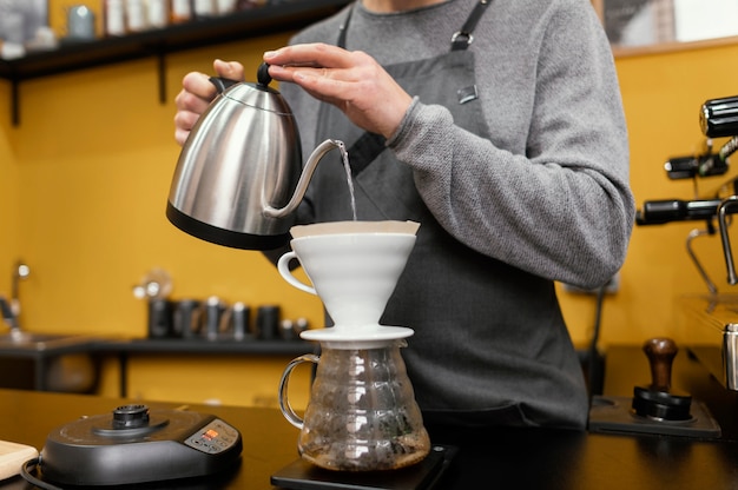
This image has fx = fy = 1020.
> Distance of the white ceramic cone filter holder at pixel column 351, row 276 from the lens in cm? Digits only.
87.5
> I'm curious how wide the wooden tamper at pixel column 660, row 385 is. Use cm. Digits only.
6.1
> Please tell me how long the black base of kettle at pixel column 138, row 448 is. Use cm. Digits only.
19.6
